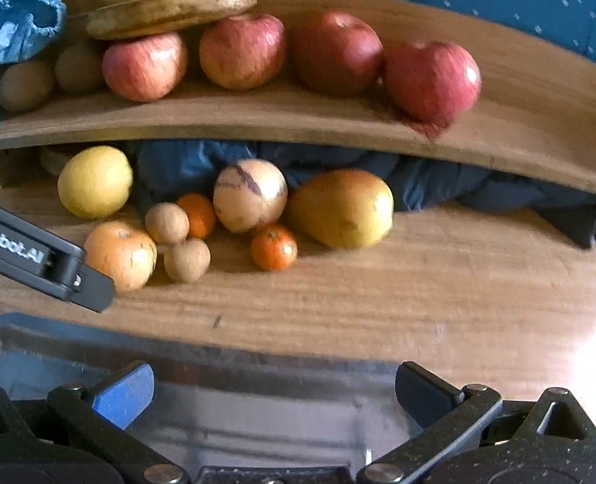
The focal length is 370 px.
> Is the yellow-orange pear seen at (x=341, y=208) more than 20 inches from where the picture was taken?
No
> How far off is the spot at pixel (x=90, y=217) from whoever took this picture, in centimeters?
25.4 centimeters
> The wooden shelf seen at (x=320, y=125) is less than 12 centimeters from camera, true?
No
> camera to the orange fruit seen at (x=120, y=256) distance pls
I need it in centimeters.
19.9 centimeters
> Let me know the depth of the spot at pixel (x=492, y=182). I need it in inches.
10.4 inches
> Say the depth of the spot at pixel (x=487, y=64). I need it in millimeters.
273 millimeters
